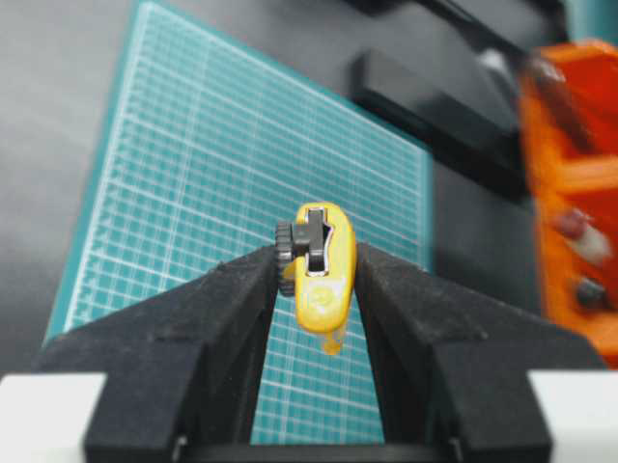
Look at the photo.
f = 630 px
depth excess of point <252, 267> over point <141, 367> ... 4.5 cm.
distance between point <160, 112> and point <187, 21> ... 7.8 cm.
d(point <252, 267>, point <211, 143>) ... 32.0 cm.
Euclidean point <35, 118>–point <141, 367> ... 31.5 cm.
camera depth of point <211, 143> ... 43.0 cm.
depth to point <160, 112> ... 40.8 cm.
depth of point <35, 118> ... 35.2 cm.
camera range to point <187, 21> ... 44.0 cm.
